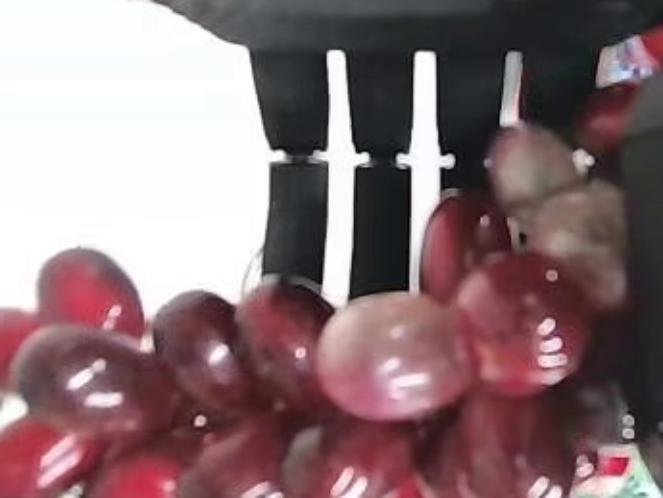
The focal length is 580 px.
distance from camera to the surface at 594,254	7.4 centimeters.
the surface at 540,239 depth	8.2 centimeters.
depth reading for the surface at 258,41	8.1 centimeters.
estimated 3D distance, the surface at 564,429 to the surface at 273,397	4.5 centimeters.
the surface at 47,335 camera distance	10.7 centimeters.
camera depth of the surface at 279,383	9.4 centimeters.
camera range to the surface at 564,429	8.1 centimeters.
